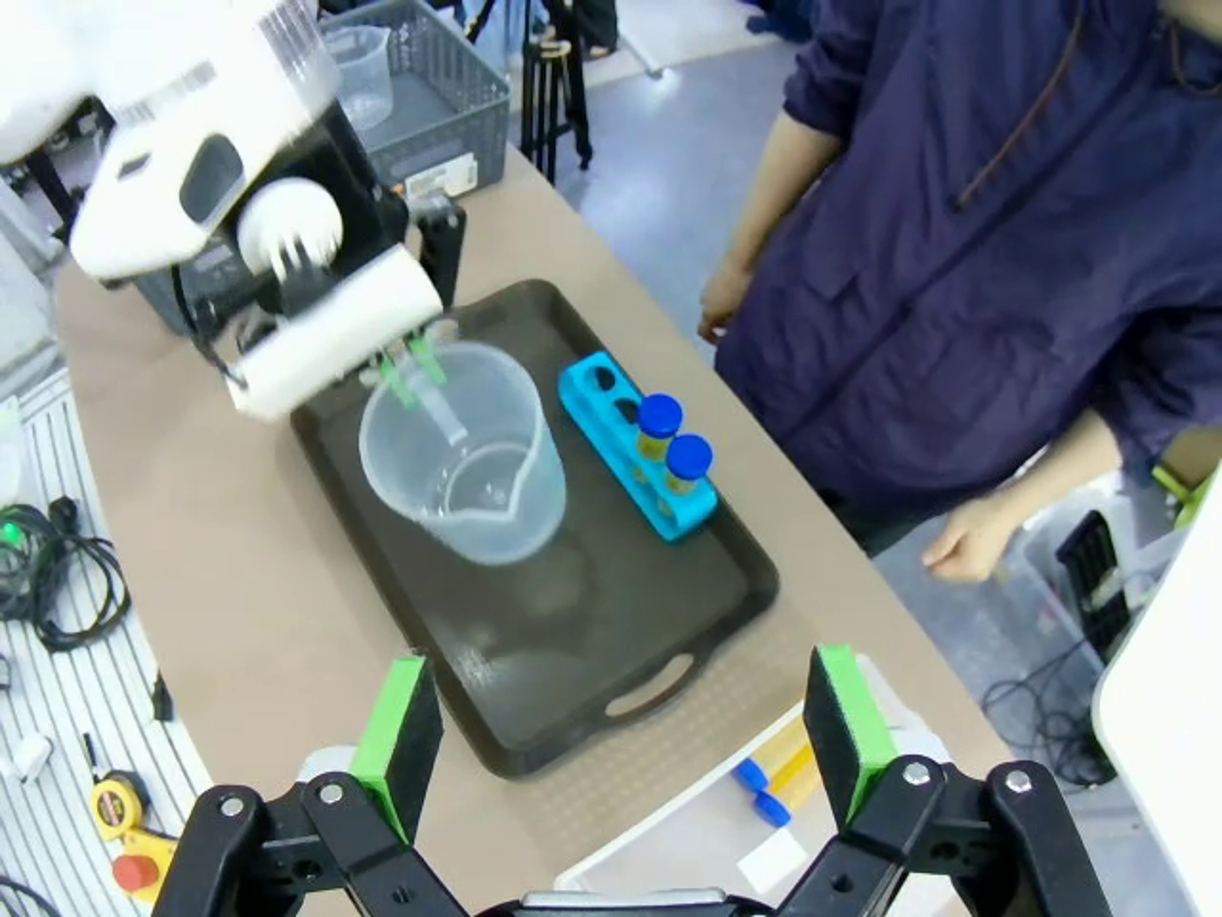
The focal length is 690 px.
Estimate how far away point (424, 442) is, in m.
0.399
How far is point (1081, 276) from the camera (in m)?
0.424
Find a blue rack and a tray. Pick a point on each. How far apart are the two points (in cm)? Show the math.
Blue rack: pixel (600, 400), depth: about 58.3 cm
Tray: pixel (558, 648), depth: about 55.3 cm
Offset across the image: about 20.7 cm
Depth offset = 58.3 - 55.3 = 3.0 cm
Distance = sqrt(offset across the image^2 + depth offset^2) = sqrt(20.7^2 + 3.0^2) = 20.9 cm
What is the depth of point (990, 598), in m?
1.596
